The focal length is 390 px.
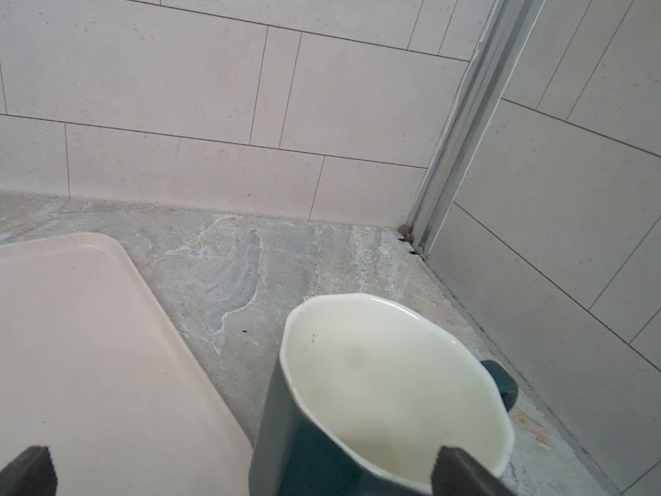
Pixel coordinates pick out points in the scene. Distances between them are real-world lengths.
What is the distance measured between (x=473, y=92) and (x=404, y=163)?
0.106 meters

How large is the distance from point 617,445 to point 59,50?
0.586m

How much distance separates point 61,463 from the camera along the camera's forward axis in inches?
7.32

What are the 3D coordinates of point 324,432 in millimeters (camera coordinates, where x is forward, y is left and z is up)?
(128, 3, -55)

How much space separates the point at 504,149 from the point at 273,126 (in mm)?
254

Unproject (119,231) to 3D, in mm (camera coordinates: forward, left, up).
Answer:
(384, 229, 16)

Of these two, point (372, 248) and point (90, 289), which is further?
point (372, 248)

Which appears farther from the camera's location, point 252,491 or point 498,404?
point 252,491

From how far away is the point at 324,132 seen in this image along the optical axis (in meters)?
0.498

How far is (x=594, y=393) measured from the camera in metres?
0.365

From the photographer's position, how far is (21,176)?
15.04 inches

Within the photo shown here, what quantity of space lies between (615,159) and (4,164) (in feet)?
1.931

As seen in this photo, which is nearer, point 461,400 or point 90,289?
point 461,400

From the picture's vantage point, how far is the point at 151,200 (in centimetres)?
45.5

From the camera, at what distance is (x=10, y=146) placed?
1.199 feet

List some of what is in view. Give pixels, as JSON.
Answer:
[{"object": "upright teal mug", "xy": [383, 396]}]

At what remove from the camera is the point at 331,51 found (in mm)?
456

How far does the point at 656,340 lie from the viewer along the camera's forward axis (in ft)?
1.096
